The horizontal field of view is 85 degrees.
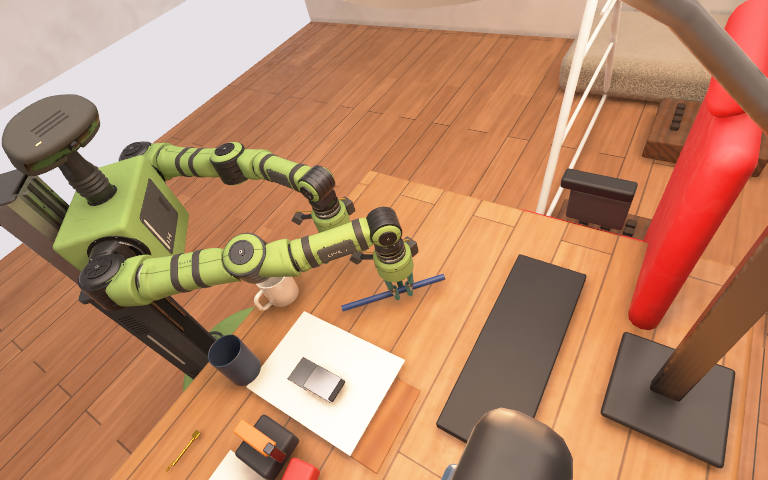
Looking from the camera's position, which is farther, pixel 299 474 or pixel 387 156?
pixel 387 156

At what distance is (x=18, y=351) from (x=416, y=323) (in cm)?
234.8

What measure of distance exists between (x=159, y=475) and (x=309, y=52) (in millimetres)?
3735

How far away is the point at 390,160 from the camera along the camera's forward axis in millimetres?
2617

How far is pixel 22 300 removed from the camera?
242.7cm

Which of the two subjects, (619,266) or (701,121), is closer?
(701,121)

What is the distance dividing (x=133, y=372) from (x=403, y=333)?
1619mm

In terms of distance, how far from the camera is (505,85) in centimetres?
291.0

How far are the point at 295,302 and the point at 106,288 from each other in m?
0.422

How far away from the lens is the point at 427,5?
21.5 centimetres

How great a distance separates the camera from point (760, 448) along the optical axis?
132.7cm

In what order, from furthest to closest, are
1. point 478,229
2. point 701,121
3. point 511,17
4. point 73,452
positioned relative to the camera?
point 511,17
point 73,452
point 478,229
point 701,121

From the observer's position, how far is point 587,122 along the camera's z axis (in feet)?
8.187

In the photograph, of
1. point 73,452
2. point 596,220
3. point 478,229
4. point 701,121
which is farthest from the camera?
point 73,452

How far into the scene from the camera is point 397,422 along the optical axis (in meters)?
0.846

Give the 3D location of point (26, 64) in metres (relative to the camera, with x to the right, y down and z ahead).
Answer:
(-3.821, -1.876, 4.461)

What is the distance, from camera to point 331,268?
1.148 meters

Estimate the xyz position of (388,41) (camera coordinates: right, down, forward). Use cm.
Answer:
(4.0, -176.0, 370.0)

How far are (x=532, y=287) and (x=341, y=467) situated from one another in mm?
564

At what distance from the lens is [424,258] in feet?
3.640

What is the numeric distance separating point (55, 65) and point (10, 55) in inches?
15.58

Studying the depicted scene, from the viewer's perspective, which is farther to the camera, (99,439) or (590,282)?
(99,439)

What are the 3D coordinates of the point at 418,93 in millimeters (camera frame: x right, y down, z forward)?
(253, -1073, 3056)
